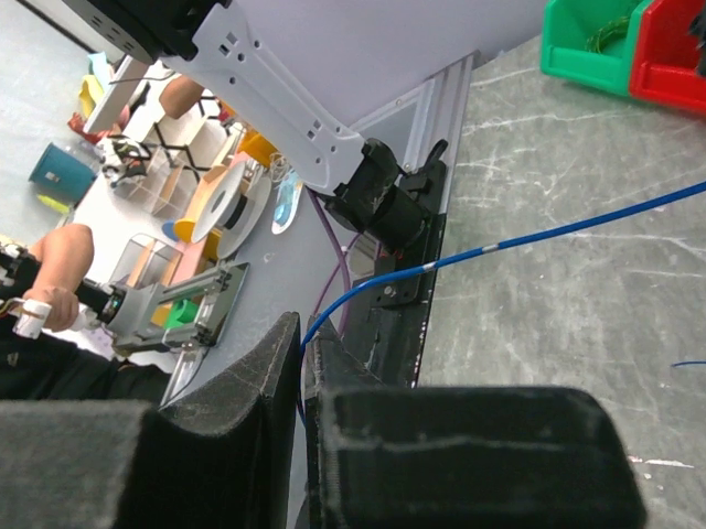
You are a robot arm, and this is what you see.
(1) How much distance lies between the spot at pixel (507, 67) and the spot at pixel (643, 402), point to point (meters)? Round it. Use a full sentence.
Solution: The spot at pixel (643, 402) lies at a distance from the spot at pixel (507, 67) of about 0.45 m.
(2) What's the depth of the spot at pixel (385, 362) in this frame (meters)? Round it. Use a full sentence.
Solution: The spot at pixel (385, 362) has a depth from the camera of 0.51 m.
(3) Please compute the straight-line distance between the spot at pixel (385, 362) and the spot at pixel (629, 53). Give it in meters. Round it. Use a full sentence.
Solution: A string stretched from the spot at pixel (385, 362) to the spot at pixel (629, 53) would measure 0.36 m.
